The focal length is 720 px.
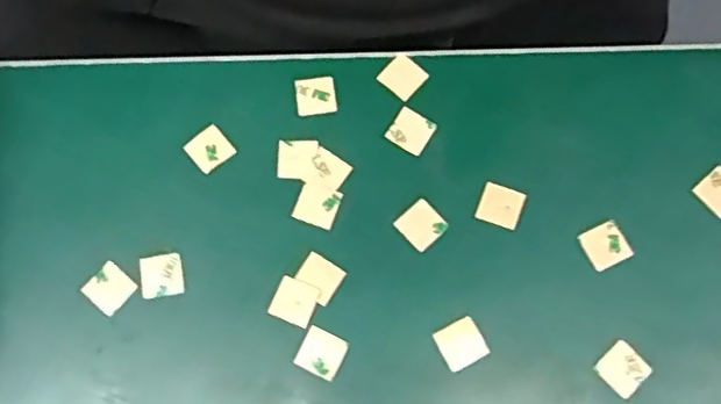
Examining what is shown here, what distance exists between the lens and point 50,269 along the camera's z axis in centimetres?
27.6

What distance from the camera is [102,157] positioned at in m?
0.290

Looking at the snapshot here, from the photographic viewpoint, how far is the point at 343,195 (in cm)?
27.9

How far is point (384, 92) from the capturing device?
0.290 metres

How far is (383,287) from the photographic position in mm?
271

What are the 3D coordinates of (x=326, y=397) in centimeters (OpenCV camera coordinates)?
(-1.2, 7.1, 26.1)

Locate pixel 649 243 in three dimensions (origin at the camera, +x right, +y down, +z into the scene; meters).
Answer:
(0.110, 0.016, 0.274)

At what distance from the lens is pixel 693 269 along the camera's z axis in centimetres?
27.1

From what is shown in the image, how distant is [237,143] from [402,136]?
0.214ft

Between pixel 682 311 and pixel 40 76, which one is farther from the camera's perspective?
pixel 40 76

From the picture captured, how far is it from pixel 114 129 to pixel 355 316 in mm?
124

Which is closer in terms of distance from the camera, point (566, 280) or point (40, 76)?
point (566, 280)

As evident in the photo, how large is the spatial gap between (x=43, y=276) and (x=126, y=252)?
0.105ft

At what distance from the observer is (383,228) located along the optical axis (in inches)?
10.89

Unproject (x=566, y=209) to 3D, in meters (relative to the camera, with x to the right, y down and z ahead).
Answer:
(0.079, 0.003, 0.278)

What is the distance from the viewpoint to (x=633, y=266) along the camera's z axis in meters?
0.271

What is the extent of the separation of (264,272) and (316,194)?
0.118 ft

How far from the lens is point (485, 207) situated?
277 millimetres

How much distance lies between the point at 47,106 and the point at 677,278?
0.848ft
